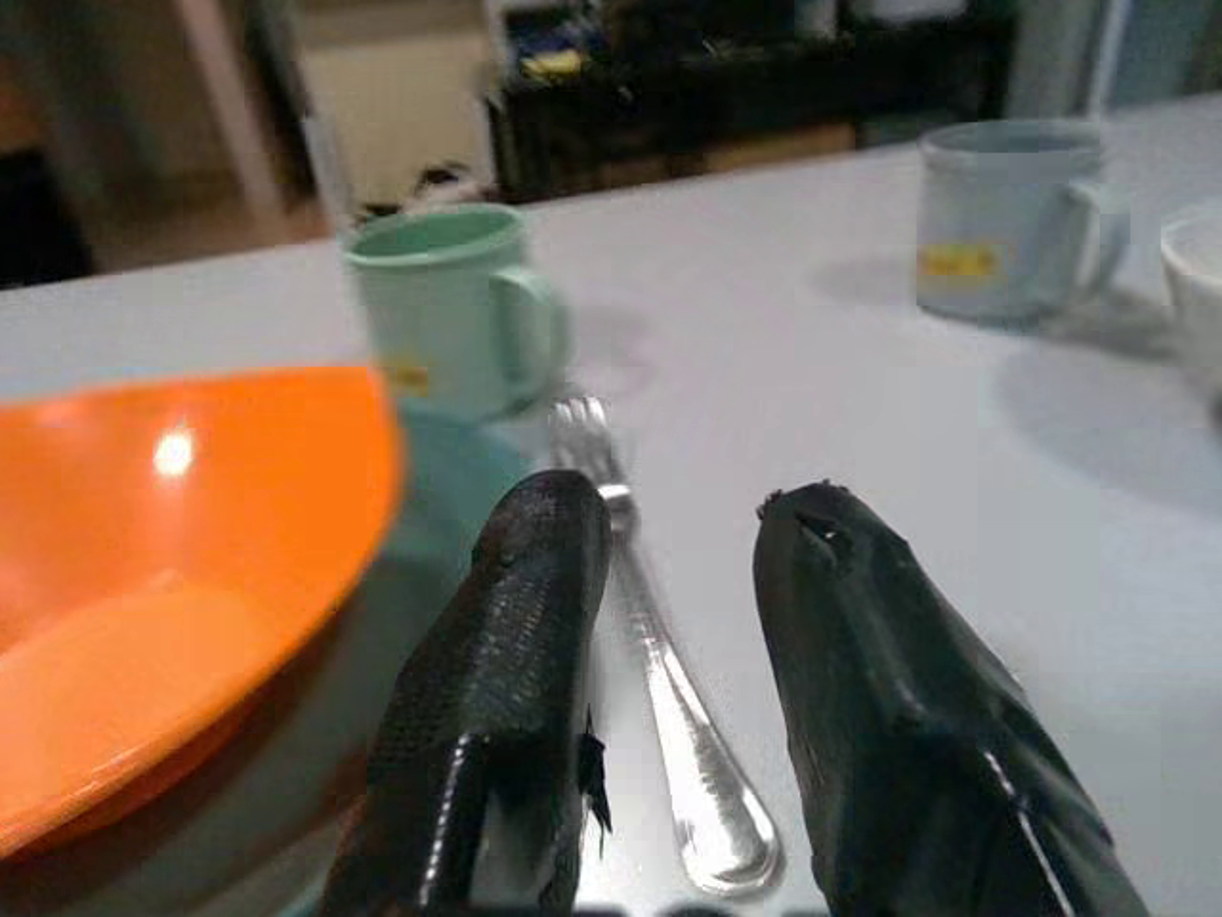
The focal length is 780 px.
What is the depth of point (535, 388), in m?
0.348
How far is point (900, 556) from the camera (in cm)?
7.6
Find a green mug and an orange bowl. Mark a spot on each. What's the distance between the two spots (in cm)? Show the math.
Green mug: pixel (447, 308), depth: about 31.7 cm
Orange bowl: pixel (174, 554), depth: about 23.9 cm
Gap in the image plane: about 11.3 cm
Depth gap = 31.7 - 23.9 = 7.8 cm
Straight-line distance = sqrt(gap in the image plane^2 + depth gap^2) = sqrt(11.3^2 + 7.8^2) = 13.7 cm
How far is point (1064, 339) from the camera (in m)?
0.351
